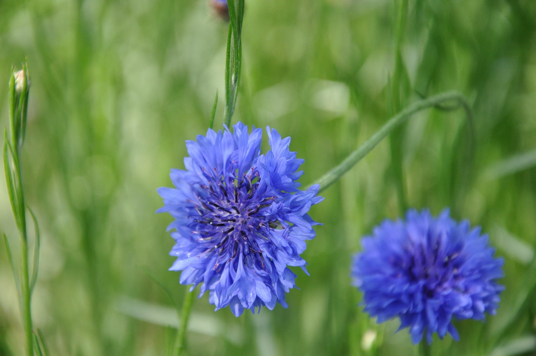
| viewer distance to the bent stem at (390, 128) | 5.4in |
